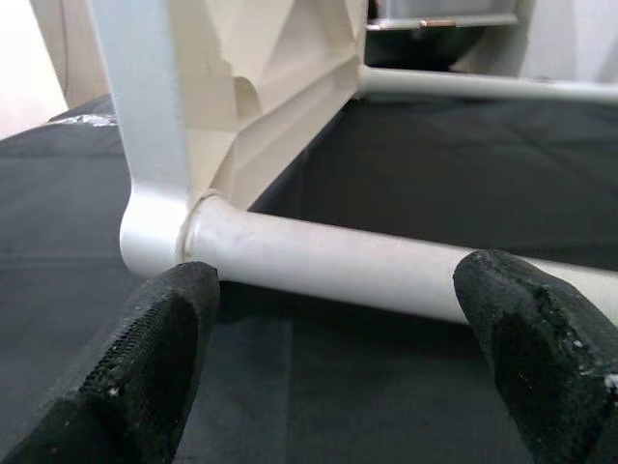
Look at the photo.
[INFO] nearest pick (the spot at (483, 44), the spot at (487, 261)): The spot at (487, 261)
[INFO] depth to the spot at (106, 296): 0.213 meters
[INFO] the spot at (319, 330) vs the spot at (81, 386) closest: The spot at (81, 386)
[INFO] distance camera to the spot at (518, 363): 0.075 meters
